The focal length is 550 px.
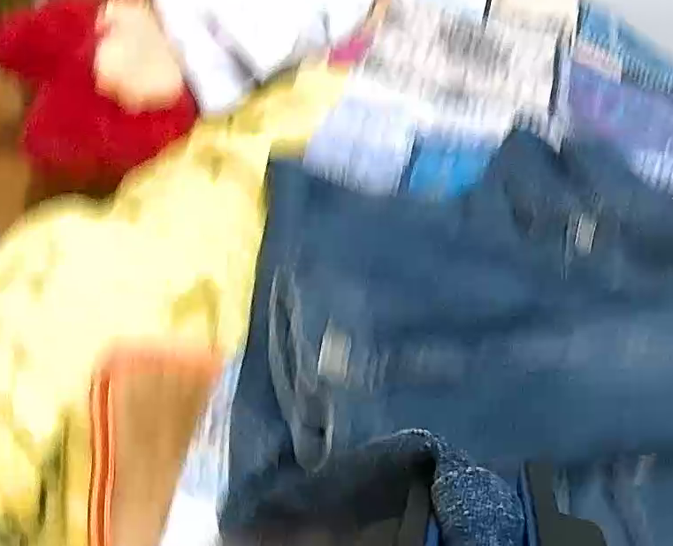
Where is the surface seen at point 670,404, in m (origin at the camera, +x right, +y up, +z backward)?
(0.209, -0.082, -0.289)

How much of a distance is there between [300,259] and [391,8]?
49.2 centimetres

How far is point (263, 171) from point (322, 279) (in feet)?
0.445

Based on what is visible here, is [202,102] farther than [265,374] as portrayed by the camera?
Yes

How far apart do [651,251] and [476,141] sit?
187mm

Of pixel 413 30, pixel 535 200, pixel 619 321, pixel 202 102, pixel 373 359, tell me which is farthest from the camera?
pixel 413 30

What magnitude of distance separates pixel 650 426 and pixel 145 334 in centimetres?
30.1

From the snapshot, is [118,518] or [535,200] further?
[535,200]

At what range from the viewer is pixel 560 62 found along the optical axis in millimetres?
649

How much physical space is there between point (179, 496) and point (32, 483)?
78mm

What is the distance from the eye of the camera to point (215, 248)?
0.331 meters

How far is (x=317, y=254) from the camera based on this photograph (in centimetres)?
32.5

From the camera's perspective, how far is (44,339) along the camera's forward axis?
0.258 metres

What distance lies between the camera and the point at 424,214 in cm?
39.8

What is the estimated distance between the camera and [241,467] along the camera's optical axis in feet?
0.844

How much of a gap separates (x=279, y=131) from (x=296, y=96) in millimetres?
77

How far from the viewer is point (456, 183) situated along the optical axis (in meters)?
0.439

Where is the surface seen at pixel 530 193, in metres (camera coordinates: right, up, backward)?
(0.150, 0.065, -0.409)

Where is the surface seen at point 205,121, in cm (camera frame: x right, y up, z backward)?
(-13.7, 15.2, -52.5)

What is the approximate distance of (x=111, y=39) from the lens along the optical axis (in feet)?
1.573

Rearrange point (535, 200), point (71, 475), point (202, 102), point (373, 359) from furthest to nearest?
point (202, 102), point (535, 200), point (373, 359), point (71, 475)

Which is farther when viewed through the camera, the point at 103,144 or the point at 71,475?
the point at 103,144

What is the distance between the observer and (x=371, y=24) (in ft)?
2.151
